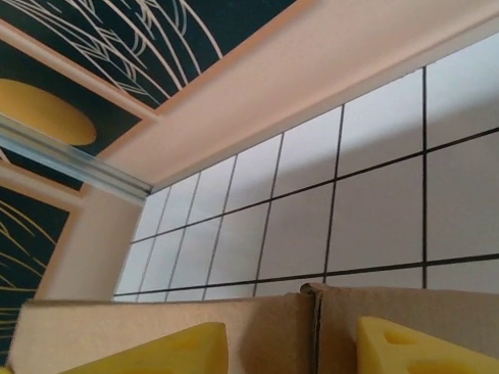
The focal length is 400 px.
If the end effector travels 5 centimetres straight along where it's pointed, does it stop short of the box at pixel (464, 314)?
No
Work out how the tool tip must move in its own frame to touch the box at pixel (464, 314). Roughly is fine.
0.06 metres to the right, 0.02 metres down, 0.03 metres forward
